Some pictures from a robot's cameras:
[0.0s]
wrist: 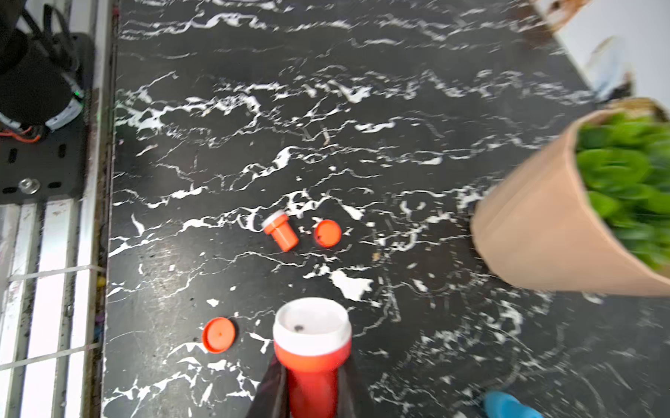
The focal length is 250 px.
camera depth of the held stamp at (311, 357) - 72 mm
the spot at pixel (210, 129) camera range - 275 mm
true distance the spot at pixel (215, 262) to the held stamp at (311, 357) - 189 mm
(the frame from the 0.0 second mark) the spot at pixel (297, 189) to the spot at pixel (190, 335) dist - 163 mm
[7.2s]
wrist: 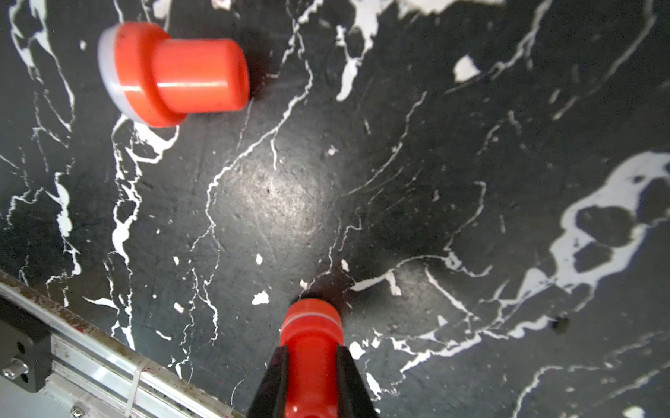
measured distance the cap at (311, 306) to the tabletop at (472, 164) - 75 mm
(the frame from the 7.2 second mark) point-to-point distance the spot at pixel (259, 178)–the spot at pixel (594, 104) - 102 mm
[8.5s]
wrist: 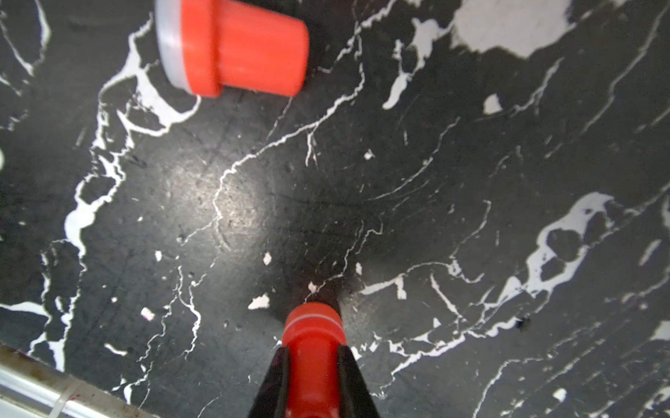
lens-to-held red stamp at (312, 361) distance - 78 mm
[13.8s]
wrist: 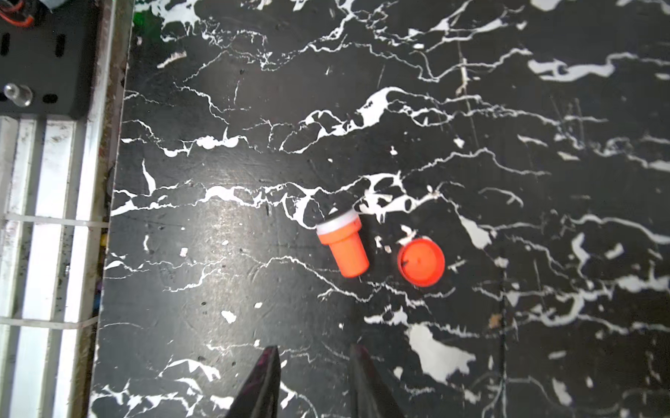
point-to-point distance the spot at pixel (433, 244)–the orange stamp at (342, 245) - 57 mm
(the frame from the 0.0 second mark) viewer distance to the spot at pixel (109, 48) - 286 mm
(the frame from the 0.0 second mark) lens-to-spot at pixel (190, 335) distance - 203 mm
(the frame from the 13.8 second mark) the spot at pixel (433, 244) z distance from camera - 154 mm
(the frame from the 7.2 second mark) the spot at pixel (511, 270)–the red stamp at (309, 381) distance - 77 mm
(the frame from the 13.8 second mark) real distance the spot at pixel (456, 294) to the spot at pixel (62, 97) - 281 mm
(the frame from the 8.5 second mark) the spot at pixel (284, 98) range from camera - 75 mm
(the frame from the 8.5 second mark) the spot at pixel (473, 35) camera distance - 76 mm
